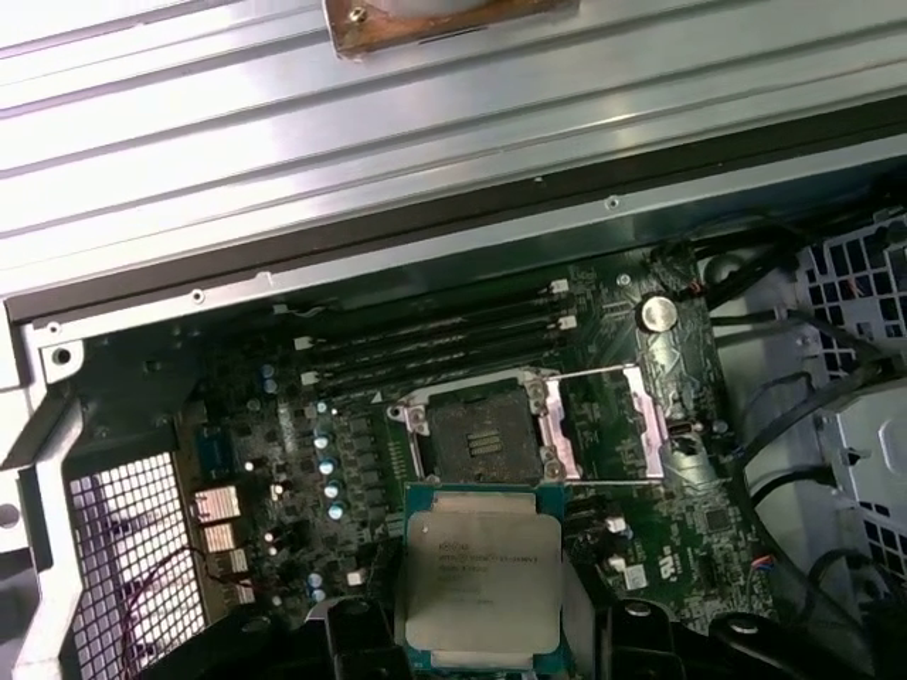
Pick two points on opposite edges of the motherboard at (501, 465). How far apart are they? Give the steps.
Actual span ~ 28.5 cm
Edge pixels: (235, 506), (731, 431)
Span in the image = sqrt((731 - 235)**2 + (506 - 431)**2) = 502 px
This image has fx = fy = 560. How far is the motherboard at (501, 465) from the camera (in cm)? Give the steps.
Depth = focal length * actual span / span in the image = 560 * 28.5 / 502 = 31.8 cm
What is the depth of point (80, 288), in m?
0.184
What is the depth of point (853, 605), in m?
0.334
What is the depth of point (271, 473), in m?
0.333
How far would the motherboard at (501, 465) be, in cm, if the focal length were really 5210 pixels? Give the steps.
Depth = focal length * actual span / span in the image = 5210 * 28.5 / 502 = 295.8 cm
